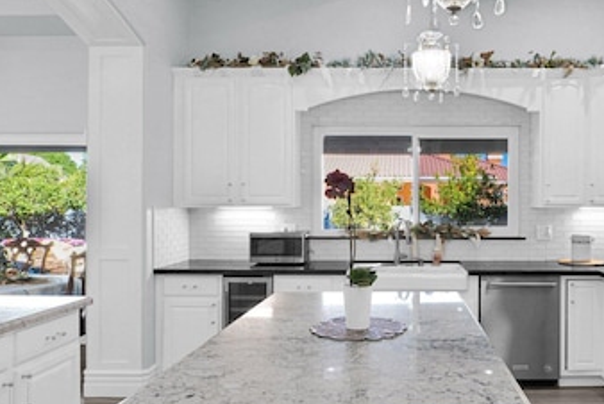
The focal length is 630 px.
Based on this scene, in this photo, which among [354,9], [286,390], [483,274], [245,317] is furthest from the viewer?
[354,9]

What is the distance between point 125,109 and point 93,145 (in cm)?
35

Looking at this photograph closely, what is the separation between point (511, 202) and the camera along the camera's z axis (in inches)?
211

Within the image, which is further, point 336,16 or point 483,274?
point 336,16

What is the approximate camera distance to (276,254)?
5.12 m

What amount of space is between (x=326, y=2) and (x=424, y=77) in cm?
261

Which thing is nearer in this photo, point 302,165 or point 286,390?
point 286,390

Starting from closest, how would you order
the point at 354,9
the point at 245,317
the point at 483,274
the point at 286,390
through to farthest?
the point at 286,390 < the point at 245,317 < the point at 483,274 < the point at 354,9

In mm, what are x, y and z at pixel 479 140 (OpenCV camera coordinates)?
(1585, -552, 5428)

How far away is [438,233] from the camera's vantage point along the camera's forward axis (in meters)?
5.32

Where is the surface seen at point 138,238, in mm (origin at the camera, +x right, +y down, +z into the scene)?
(-1166, 268, 4860)

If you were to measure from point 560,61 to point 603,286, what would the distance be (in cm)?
185

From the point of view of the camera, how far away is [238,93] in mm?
5304

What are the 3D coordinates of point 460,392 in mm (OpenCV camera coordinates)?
(410, 495, 1585)

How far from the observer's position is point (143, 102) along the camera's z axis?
15.8ft

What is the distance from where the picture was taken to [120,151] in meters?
4.87

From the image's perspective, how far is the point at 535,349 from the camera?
4.56 metres

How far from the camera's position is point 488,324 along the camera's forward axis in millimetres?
4597

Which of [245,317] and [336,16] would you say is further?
[336,16]

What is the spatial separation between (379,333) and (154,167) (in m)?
3.21

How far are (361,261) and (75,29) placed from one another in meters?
2.78

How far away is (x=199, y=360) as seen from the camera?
2.02m

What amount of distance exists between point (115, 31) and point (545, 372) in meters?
4.00
